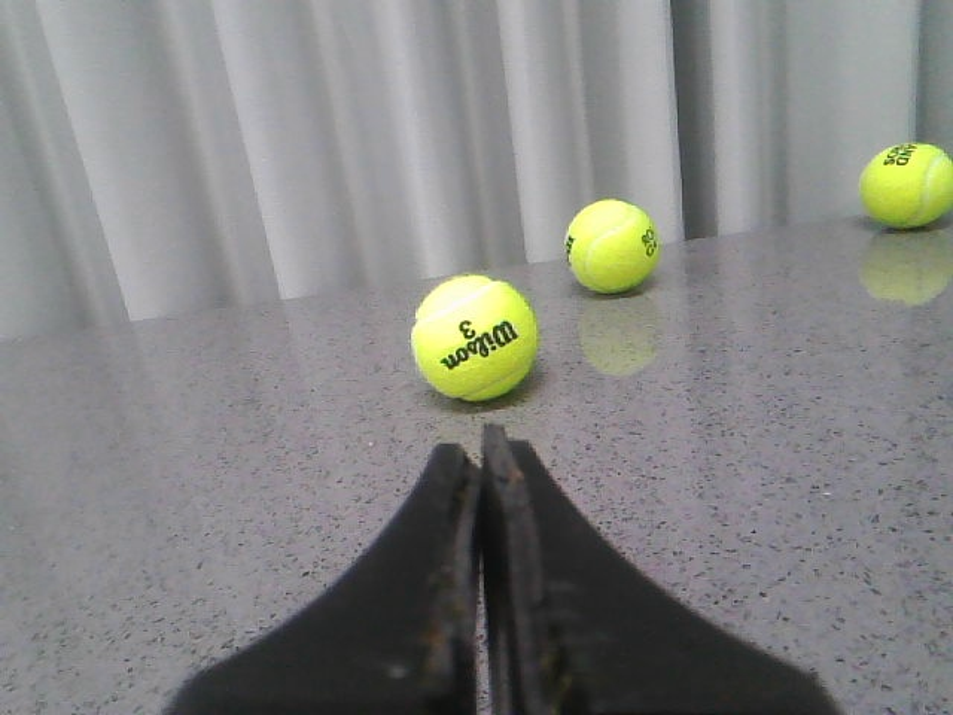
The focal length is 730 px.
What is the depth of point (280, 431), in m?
0.402
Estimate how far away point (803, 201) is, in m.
0.691
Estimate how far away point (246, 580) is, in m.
0.280
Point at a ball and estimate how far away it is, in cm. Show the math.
Pixel: (474, 335)
Endpoints: (461, 397), (488, 277)
Apparent size = √((488 - 461)² + (397 - 277)²) = 123 px
True size ≈ 6.5 cm
Depth = focal length · true size / apparent size = 730 · 6.5 / 123 = 38.6 cm
